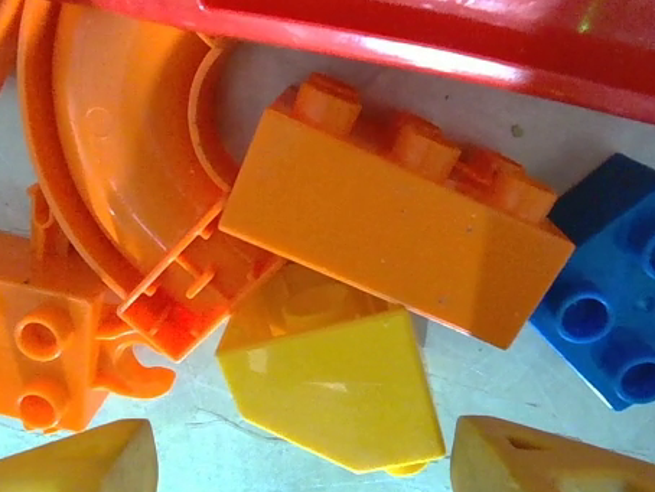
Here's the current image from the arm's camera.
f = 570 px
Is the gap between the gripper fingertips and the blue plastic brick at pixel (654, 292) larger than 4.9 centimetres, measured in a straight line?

yes

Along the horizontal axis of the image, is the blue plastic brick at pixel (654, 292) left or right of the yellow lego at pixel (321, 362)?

right

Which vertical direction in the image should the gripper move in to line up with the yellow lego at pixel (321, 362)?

up

